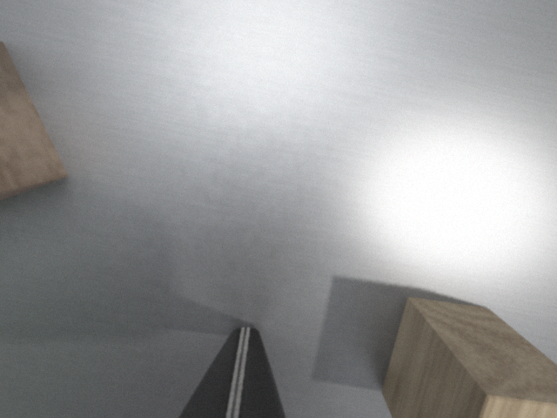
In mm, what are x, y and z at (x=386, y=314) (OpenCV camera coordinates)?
(37, 37, 116)

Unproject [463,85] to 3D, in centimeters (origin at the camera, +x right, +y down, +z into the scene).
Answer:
(5.5, -3.6, 9.9)

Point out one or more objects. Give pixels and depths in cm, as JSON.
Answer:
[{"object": "block", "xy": [466, 367], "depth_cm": 8.0}]

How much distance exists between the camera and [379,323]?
117 millimetres

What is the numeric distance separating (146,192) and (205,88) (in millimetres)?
37

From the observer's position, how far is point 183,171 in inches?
4.08

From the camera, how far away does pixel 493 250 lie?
111mm

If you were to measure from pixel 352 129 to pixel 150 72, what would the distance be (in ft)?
0.20

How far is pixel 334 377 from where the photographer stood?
0.399 ft

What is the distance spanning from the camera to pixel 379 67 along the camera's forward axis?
0.321ft

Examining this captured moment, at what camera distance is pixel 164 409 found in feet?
0.41

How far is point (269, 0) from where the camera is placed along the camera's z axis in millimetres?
93

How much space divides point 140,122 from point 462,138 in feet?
0.32

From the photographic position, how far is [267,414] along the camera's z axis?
78mm
